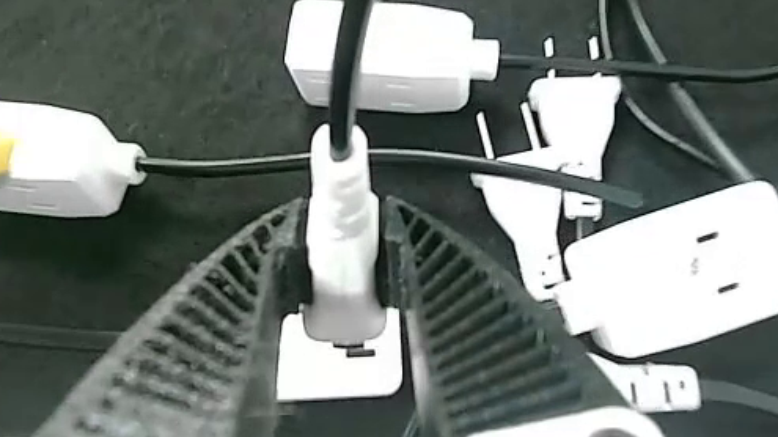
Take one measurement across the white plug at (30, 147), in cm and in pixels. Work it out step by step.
Physical size ≈ 2.9 cm
Endpoints: (25, 212), (34, 104)
Size in the image = sqrt((34 - 25)^2 + (212 - 104)^2) = 108 px
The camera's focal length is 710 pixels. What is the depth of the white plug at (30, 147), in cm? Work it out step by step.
Distance = focal length * physical size / size in the image = 710 * 2.9 / 108 = 19.1 cm
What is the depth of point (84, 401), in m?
0.084
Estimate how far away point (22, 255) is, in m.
0.197
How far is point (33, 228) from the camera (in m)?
0.201
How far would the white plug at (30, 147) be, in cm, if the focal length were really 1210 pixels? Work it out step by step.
Distance = focal length * physical size / size in the image = 1210 * 2.9 / 108 = 32.5 cm
